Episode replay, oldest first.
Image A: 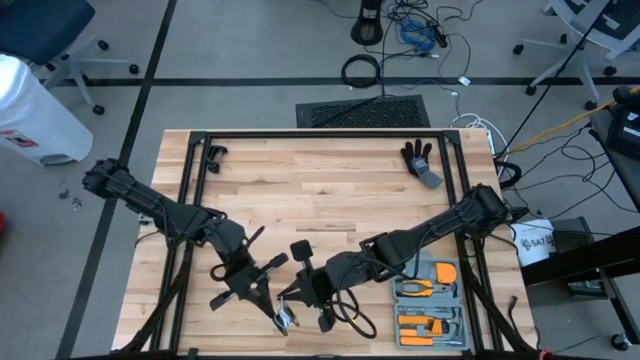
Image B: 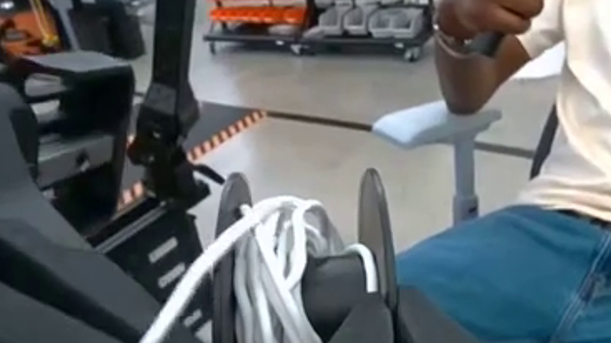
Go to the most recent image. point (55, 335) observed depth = 9.0 cm
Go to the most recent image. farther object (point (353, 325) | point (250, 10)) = Point (250, 10)
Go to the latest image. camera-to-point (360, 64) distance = 354.1 cm
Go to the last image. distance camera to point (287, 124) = 288.4 cm
